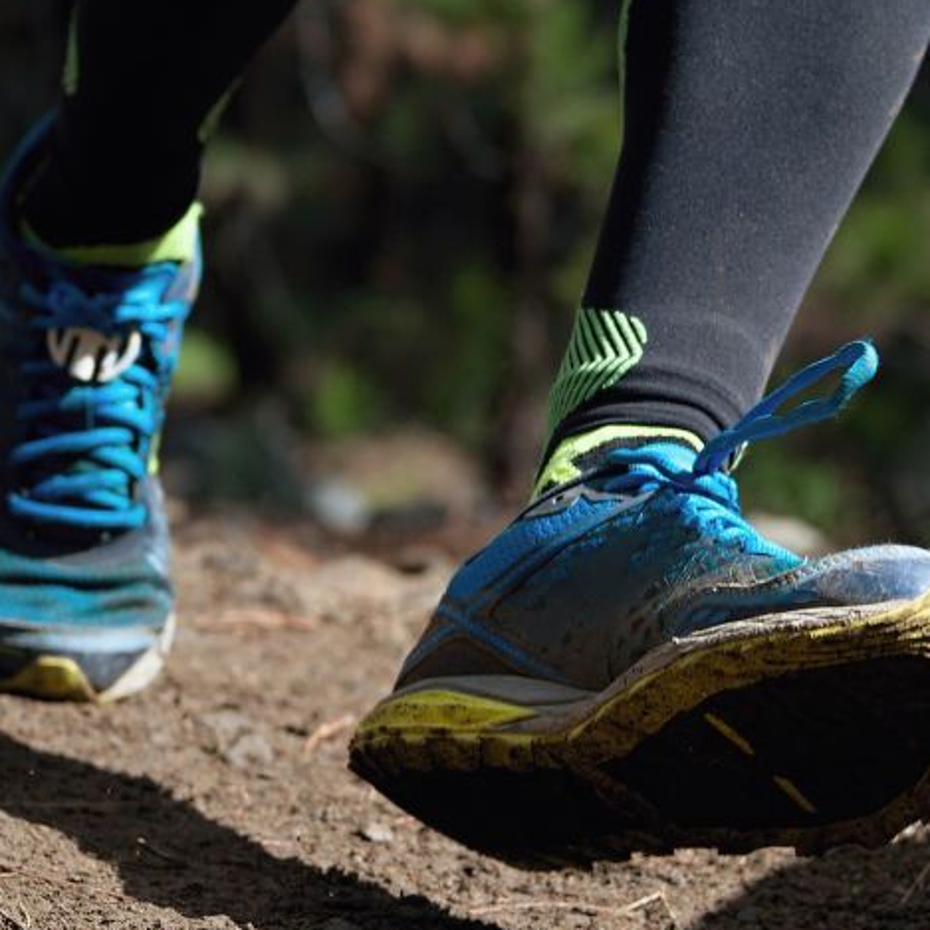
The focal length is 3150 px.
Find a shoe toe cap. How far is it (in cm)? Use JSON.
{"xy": [44, 609], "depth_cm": 139.1}
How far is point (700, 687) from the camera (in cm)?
107.7
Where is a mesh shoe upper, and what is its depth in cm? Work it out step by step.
Pixel: (649, 560)
Endpoints: (399, 679), (927, 552)
Size in pixels = √((927 - 399)² + (679 - 552)²) = 543 px
Real size ≈ 19.8 cm
Distance from the camera = focal length · real size / size in pixels = 3150 · 19.8 / 543 = 114.9 cm
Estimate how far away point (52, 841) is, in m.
1.196
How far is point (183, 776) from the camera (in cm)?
133.5
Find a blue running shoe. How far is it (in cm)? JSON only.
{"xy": [685, 669], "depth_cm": 107.6}
